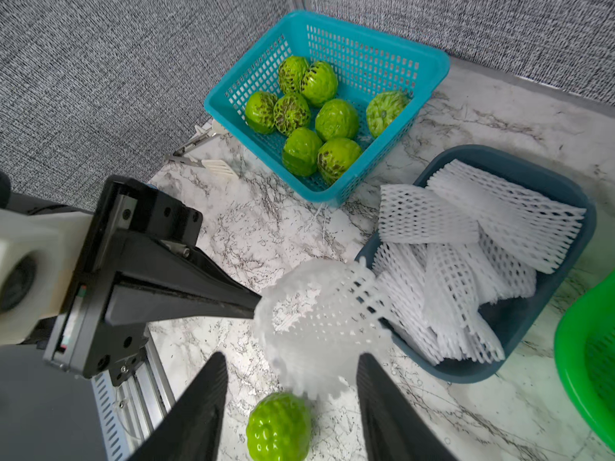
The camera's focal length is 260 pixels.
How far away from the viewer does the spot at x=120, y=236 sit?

136 millimetres

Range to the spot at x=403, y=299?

302 millimetres

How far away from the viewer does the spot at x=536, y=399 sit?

289 millimetres

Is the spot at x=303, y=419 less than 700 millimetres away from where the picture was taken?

Yes

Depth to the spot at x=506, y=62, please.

422 millimetres

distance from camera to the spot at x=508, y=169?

326 millimetres

